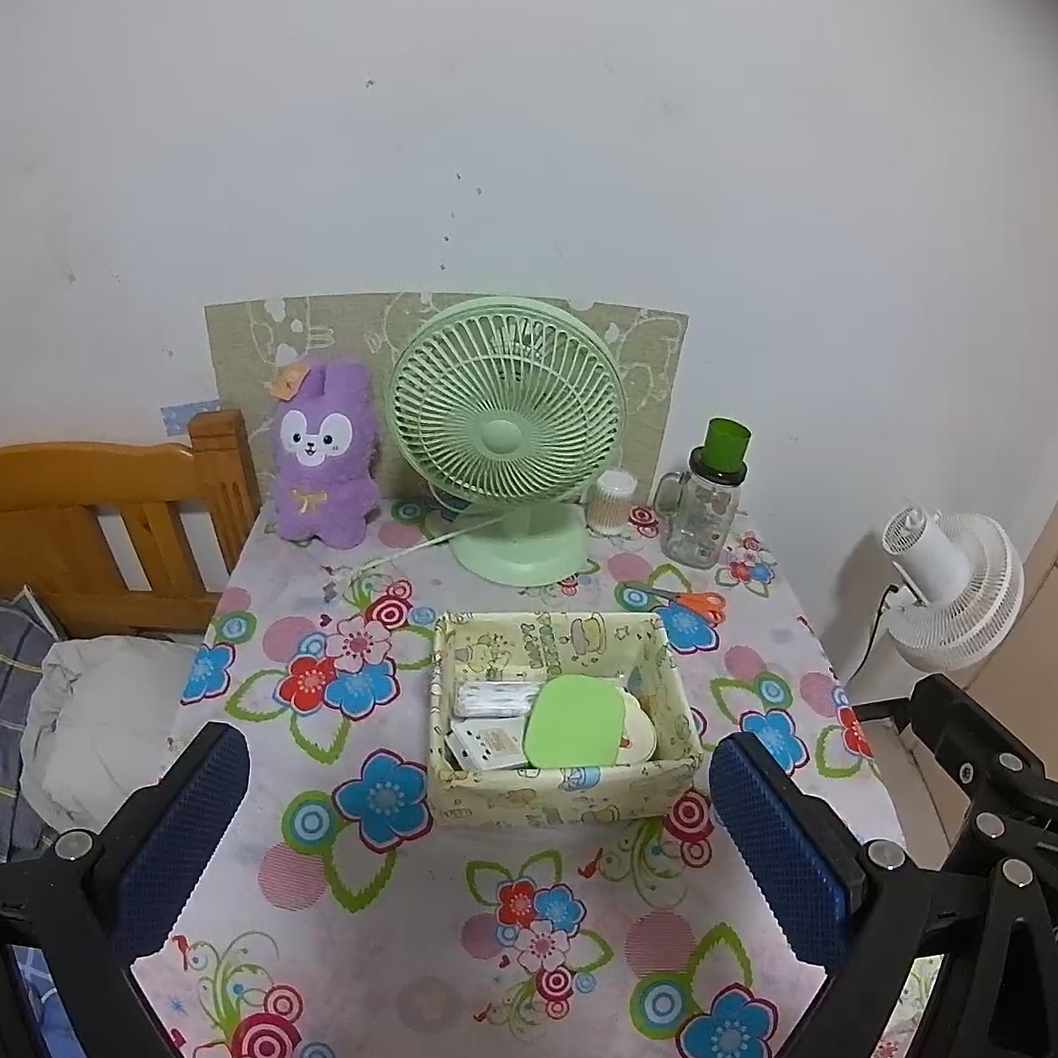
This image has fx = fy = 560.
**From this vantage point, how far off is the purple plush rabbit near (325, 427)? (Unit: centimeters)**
roughly 61.4 cm

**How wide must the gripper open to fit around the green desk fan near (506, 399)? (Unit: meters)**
roughly 0.212 m

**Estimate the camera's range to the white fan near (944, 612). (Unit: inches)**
roughly 25.8 in

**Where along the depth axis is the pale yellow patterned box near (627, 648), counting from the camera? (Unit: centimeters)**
roughly 48.8 cm

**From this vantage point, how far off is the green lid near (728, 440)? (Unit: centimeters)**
roughly 56.6 cm

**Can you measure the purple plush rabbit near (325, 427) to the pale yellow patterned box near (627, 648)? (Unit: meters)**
roughly 0.411 m

